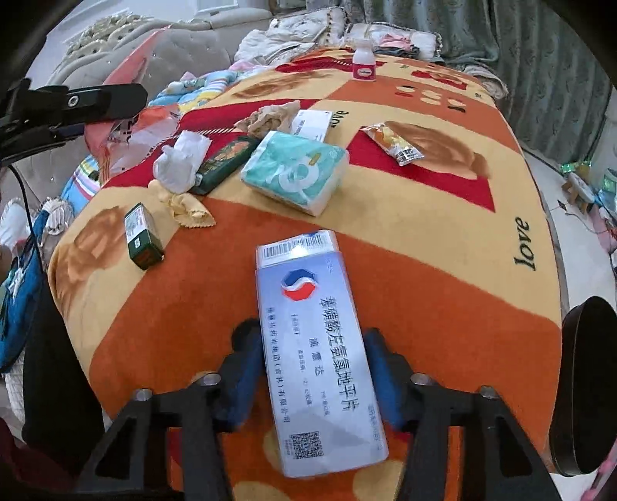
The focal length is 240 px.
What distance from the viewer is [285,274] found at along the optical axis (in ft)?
0.410

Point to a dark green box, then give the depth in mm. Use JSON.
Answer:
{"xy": [223, 162], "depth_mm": 213}

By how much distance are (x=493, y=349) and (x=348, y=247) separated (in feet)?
0.384

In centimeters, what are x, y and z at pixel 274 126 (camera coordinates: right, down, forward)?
(-3.3, -13.7, 18.9)

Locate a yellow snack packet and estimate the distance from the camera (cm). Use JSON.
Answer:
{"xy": [393, 143], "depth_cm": 19.2}

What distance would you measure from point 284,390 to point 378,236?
4.52 inches

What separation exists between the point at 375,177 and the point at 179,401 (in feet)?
0.678

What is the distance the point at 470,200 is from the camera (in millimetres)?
168

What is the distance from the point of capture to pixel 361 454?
7.6 centimetres

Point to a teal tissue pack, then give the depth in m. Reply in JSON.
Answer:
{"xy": [297, 174], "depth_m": 0.149}

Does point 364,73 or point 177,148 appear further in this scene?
point 364,73

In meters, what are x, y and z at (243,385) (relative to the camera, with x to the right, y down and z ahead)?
(-0.024, 0.041, 0.079)

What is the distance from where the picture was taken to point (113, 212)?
0.748ft

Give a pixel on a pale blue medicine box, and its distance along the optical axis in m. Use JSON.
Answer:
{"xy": [312, 347], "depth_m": 0.105}

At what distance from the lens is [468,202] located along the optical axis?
0.547 feet

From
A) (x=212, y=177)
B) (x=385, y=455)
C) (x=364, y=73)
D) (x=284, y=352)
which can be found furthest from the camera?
(x=364, y=73)

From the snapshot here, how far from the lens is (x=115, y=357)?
0.421 feet

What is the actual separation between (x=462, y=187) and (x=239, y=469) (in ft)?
0.890

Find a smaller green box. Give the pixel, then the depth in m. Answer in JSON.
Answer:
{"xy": [142, 239], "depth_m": 0.159}

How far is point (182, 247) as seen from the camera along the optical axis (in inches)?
6.83

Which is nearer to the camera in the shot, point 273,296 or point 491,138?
point 273,296

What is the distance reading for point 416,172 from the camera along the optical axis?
0.191 meters
